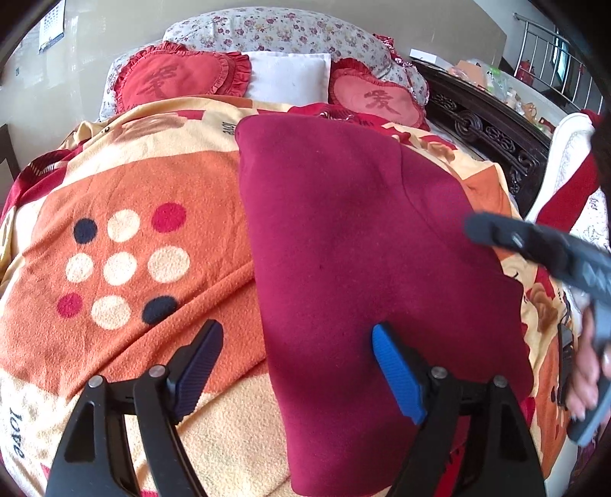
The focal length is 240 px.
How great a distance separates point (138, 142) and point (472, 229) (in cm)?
34.1

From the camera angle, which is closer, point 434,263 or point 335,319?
point 335,319

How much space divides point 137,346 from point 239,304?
0.09m

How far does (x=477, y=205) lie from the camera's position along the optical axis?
27.5 cm

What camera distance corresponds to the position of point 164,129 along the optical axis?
9.16 inches

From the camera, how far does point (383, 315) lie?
0.11 m

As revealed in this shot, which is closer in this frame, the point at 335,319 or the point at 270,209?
the point at 335,319

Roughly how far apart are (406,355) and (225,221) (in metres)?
0.16

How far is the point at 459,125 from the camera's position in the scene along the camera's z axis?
0.79 m

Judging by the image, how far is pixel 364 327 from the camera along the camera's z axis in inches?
4.36

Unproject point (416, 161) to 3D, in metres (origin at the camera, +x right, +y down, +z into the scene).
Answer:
(0.104, -0.085, 0.167)

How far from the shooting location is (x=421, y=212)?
5.83 inches

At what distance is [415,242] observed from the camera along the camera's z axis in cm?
13.7

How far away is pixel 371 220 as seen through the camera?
0.14m

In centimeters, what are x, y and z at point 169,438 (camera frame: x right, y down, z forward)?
(-3.3, 4.6, 4.1)

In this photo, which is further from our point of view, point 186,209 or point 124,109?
point 124,109

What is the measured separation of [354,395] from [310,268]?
0.07 m

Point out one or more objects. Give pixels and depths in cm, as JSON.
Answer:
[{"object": "folded maroon garment", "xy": [355, 237], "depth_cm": 13.0}, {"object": "blanket", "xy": [153, 184], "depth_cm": 18.7}]
